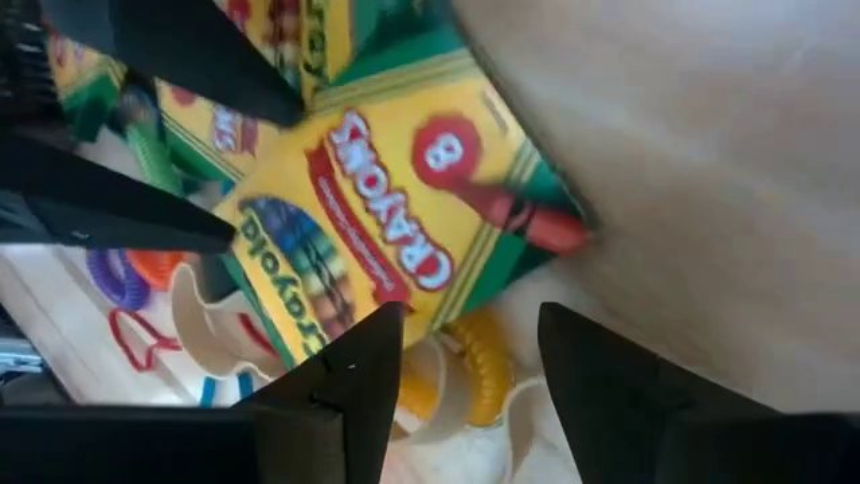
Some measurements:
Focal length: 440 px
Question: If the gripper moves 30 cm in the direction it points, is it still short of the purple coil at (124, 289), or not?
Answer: no

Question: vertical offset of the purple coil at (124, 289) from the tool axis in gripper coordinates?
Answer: 5.7 cm down

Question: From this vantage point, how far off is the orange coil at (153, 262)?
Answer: 21.2 cm

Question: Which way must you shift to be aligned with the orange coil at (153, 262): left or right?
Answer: left

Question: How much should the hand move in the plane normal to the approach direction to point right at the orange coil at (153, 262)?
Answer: 14.6 cm left, 2.8 cm down

